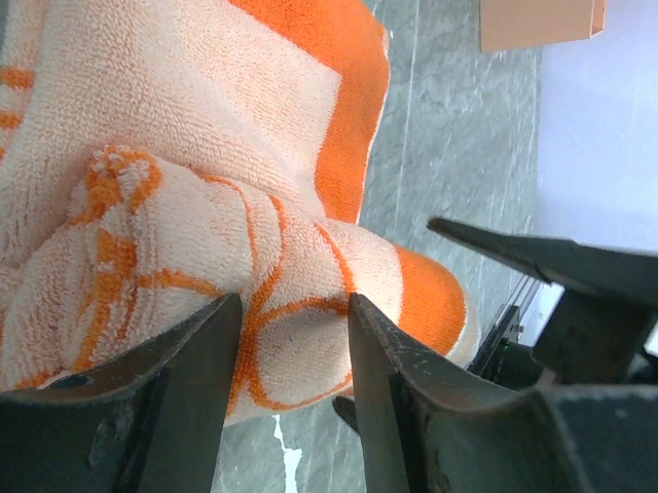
Question: please estimate depth for the point at x=302, y=130
Report lengths in m.
Answer: 0.193 m

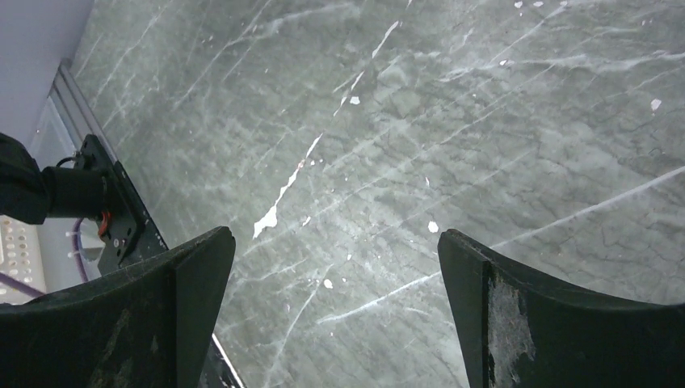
Question: please estimate depth for the point at x=78, y=50
Report lengths in m.
Answer: 0.557 m

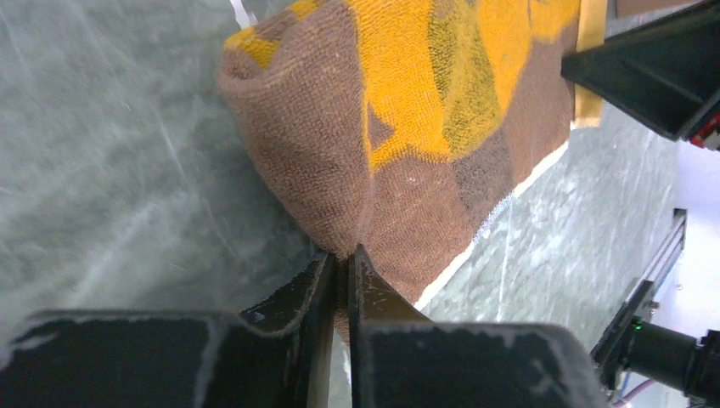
Question: please estimate depth for the point at x=18, y=281
Report lengths in m.
Answer: 0.093 m

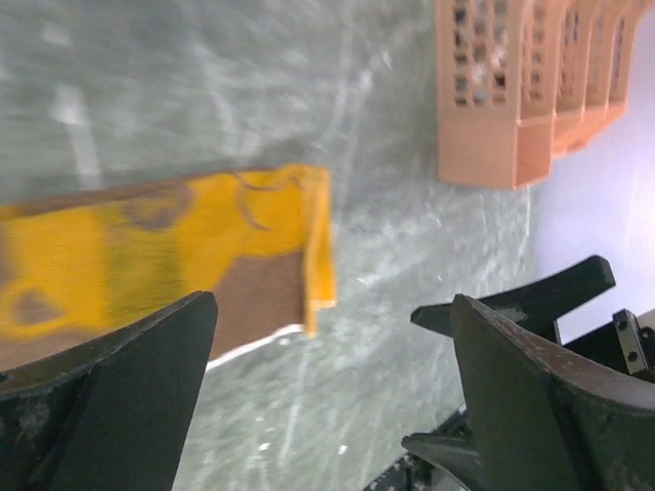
Question: please estimate depth for the point at x=59, y=90
Report lengths in m.
Answer: 0.244 m

